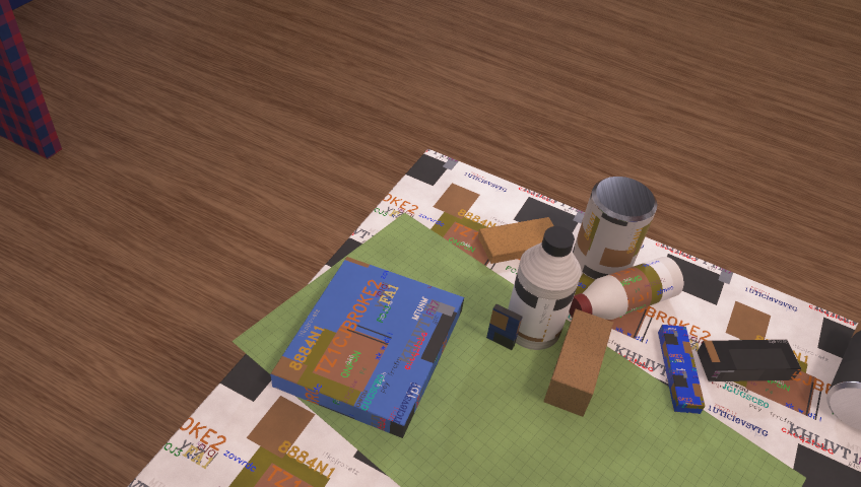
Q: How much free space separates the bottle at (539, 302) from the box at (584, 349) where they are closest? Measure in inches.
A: approx. 0.2 inches
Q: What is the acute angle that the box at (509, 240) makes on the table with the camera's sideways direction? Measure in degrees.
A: approx. 17 deg
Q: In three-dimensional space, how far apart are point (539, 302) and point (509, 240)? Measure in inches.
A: approx. 6.4 inches
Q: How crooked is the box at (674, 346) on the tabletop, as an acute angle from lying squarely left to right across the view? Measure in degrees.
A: approx. 87 deg
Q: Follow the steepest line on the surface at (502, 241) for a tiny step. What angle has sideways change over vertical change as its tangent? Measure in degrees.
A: approx. 90 deg
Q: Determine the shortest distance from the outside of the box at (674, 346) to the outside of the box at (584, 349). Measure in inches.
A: approx. 2.6 inches
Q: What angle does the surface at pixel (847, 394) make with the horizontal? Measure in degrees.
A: approx. 90 deg
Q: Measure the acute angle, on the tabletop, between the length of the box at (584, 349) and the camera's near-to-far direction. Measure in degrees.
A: approx. 17 deg
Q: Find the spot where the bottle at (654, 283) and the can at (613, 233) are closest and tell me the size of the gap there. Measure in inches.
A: approx. 0.2 inches
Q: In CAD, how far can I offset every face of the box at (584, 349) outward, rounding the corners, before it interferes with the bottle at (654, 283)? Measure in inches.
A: approx. 0.2 inches
